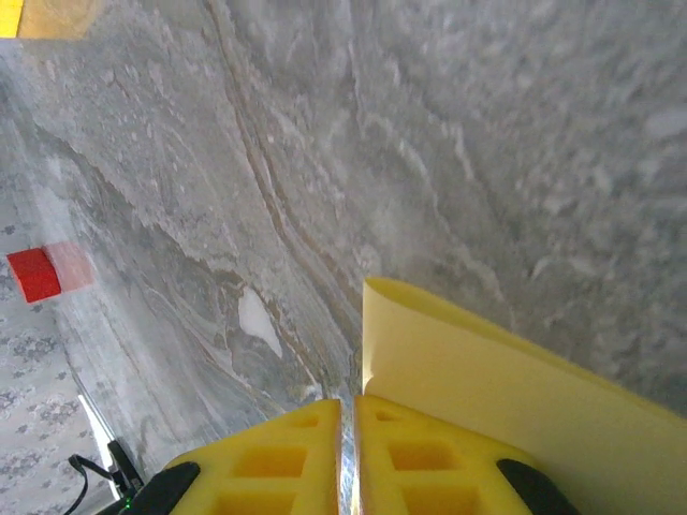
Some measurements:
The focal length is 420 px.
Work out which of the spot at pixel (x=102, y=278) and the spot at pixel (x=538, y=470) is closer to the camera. Should be the spot at pixel (x=538, y=470).
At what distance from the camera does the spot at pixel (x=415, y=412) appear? It's about 81 millimeters away.
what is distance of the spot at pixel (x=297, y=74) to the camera Around 77 millimeters.
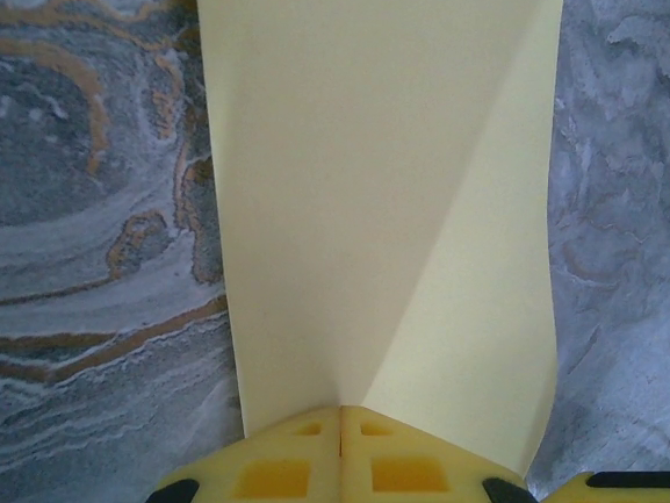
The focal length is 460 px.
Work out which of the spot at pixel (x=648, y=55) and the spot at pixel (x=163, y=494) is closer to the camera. Should be the spot at pixel (x=163, y=494).
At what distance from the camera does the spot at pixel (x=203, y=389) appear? It's about 73 millimeters away.
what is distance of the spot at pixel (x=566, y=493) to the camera Around 148 millimeters.
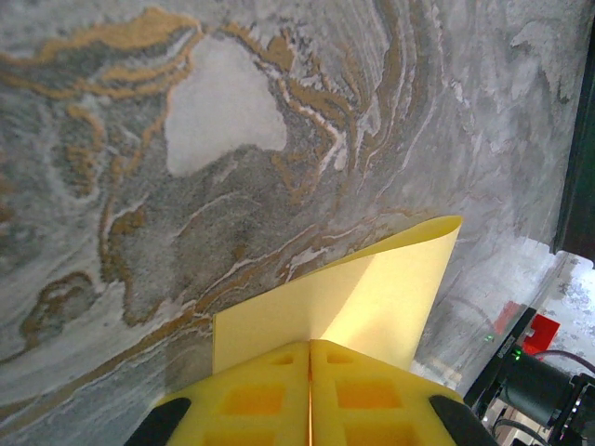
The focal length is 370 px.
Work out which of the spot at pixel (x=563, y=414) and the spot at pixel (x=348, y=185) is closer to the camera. Should be the spot at pixel (x=348, y=185).
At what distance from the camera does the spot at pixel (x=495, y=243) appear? It's about 203 millimeters away.
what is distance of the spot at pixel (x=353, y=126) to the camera Around 75 millimeters.
